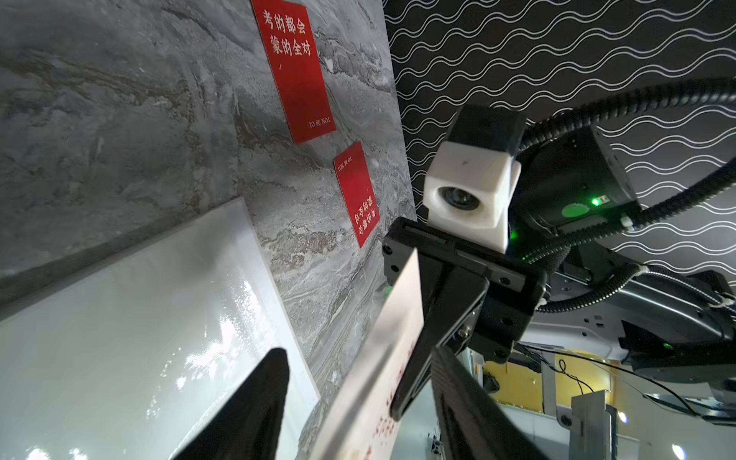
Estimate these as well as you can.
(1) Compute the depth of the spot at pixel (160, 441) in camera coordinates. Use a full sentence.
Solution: The camera depth at the spot at pixel (160, 441) is 155 mm.
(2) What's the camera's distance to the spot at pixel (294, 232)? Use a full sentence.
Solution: The range from the camera to the spot at pixel (294, 232) is 290 mm.
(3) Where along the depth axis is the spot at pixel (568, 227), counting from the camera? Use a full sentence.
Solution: Along the camera's viewing axis, the spot at pixel (568, 227) is 188 mm out.
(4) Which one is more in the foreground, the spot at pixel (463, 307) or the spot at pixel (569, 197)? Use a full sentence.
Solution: Comparing the spot at pixel (463, 307) and the spot at pixel (569, 197), the smaller distance from the camera belongs to the spot at pixel (463, 307).
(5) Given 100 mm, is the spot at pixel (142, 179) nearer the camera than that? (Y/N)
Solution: N
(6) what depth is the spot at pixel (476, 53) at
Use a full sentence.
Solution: The range from the camera to the spot at pixel (476, 53) is 571 mm.
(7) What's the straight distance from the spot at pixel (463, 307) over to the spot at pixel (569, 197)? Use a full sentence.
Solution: The actual distance between the spot at pixel (463, 307) and the spot at pixel (569, 197) is close to 108 mm.
